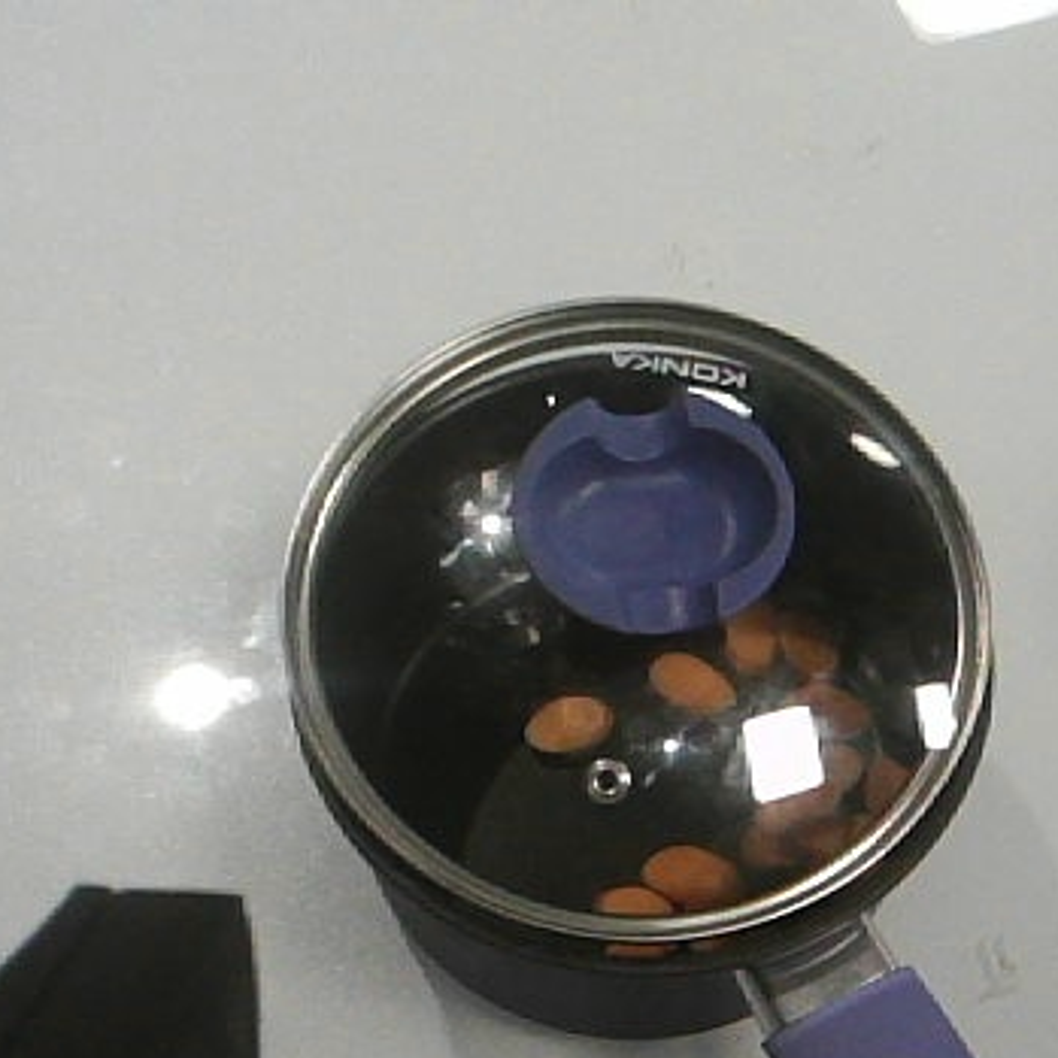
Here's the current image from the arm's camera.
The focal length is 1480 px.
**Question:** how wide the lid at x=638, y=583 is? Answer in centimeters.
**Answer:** 17.0 centimetres

